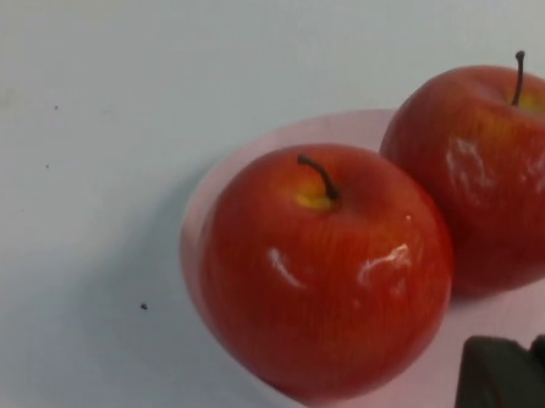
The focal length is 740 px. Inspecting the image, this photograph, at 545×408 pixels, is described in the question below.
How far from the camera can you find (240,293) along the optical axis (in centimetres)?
21.2

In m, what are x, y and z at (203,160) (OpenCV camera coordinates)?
(-0.033, -0.021, 0.356)

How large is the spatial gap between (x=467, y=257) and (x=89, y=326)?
138 millimetres

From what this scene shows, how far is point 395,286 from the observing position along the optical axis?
0.204 meters

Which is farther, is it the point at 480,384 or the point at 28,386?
the point at 28,386

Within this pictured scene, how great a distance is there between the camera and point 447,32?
1.511 feet

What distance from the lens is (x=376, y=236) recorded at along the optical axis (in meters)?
0.206

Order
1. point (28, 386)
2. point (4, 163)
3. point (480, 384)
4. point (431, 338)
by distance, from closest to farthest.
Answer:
point (480, 384) < point (431, 338) < point (28, 386) < point (4, 163)

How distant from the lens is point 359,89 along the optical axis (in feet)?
1.340

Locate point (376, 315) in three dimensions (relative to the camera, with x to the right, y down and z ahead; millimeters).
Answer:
(29, 31, 203)

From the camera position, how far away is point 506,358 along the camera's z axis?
4.04 inches

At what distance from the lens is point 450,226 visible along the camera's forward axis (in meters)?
0.242

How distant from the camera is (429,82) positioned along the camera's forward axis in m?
0.266

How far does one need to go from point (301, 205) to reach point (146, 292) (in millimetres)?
100

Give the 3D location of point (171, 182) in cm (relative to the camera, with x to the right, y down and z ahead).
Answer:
(-4.7, -1.0, 34.2)

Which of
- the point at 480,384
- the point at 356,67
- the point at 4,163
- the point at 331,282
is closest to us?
the point at 480,384

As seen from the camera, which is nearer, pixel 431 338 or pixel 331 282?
pixel 331 282

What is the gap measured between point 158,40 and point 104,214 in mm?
163

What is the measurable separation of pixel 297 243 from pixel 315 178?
26mm

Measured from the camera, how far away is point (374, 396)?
0.819 feet

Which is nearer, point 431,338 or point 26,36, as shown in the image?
point 431,338

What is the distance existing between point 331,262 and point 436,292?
3.5 centimetres

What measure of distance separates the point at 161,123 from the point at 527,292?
0.195 metres
